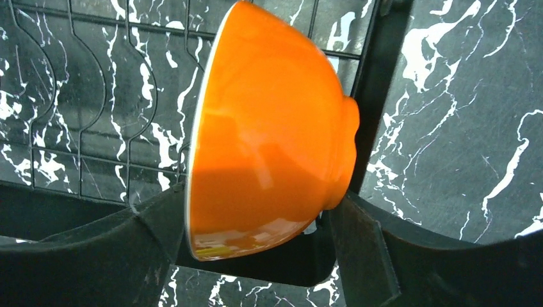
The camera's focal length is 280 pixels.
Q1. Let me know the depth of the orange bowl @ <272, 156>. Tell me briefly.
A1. From where the picture was taken, the orange bowl @ <272, 156> is about 0.098 metres away.

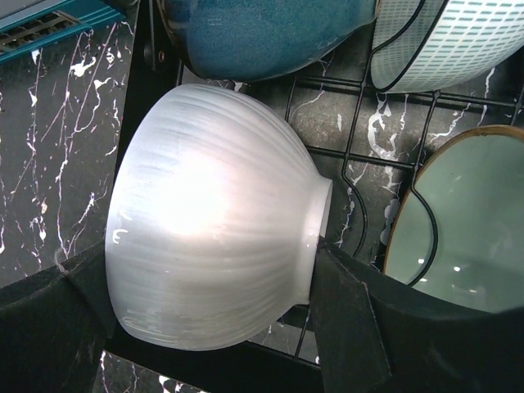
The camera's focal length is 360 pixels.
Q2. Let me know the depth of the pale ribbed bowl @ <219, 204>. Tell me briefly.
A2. From where the picture was taken, the pale ribbed bowl @ <219, 204> is about 0.111 metres away.

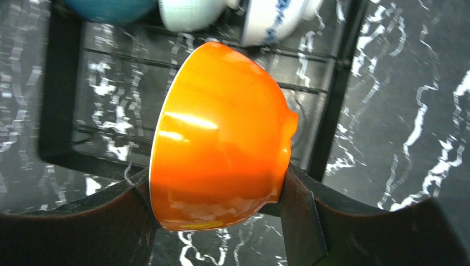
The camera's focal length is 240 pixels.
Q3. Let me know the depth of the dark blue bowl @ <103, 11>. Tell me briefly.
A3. From where the picture was taken, the dark blue bowl @ <103, 11> is about 0.203 metres away.

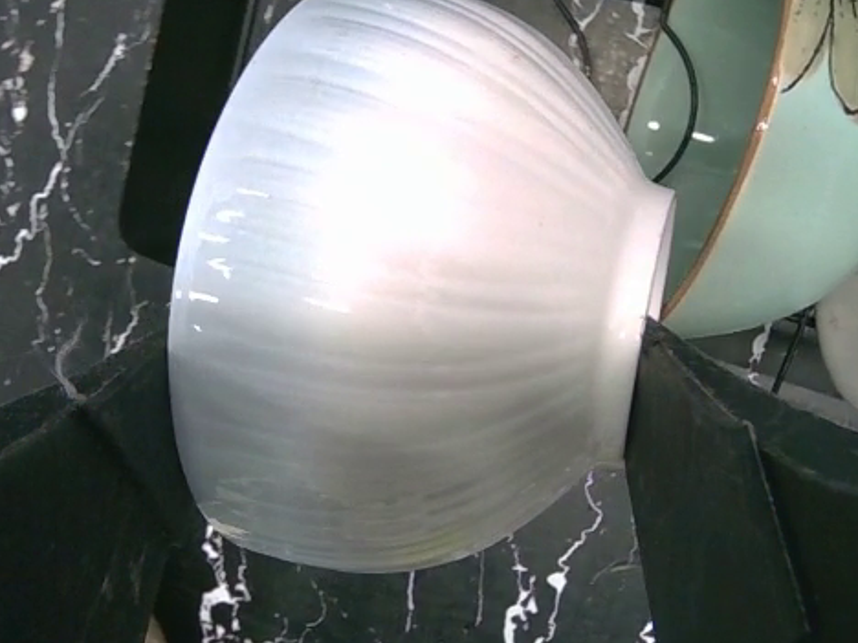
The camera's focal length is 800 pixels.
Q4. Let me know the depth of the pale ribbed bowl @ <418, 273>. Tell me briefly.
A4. From where the picture was taken, the pale ribbed bowl @ <418, 273> is about 0.111 metres away.

